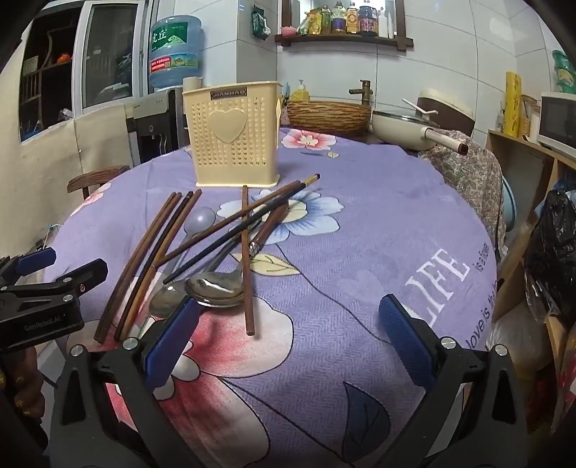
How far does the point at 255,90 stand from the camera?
0.246m

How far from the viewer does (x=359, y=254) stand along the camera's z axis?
7.10 inches

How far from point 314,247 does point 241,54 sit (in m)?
1.075

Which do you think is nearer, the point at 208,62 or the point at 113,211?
the point at 113,211

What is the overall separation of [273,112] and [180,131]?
2.567 ft

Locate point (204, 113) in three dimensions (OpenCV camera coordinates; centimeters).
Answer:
(-11.9, -16.9, 26.8)

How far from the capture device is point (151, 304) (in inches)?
4.58

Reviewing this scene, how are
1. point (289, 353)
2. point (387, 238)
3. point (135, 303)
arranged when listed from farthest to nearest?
point (387, 238) > point (135, 303) > point (289, 353)

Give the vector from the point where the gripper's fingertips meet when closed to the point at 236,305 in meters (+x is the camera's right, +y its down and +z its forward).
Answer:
(-0.035, 0.012, 0.010)

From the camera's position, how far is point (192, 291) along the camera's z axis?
0.427 ft

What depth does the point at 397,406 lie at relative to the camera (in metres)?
0.073

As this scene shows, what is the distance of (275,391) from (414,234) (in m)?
0.193

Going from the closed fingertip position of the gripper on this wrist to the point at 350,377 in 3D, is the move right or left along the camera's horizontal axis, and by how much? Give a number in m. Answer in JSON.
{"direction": "right", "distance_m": 0.031}

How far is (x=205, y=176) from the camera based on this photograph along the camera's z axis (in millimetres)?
325

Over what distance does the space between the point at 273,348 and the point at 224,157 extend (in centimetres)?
27.5

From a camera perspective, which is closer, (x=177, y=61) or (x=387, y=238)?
(x=387, y=238)

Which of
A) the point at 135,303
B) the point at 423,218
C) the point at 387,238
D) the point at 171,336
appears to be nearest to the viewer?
the point at 171,336

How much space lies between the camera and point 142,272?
6.29 inches

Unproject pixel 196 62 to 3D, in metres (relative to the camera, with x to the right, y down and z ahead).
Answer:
(-0.447, -0.829, 0.773)

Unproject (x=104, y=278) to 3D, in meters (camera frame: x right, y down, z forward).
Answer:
(-0.146, 0.037, 0.130)

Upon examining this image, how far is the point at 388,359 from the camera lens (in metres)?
0.099

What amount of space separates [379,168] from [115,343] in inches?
18.29

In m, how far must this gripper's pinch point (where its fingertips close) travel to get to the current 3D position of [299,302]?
0.018

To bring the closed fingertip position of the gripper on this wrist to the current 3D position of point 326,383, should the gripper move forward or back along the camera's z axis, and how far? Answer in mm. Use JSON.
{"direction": "back", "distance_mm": 38}

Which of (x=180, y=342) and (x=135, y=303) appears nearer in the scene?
(x=180, y=342)

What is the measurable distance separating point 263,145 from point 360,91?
0.928 metres

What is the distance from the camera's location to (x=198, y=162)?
1.026 ft
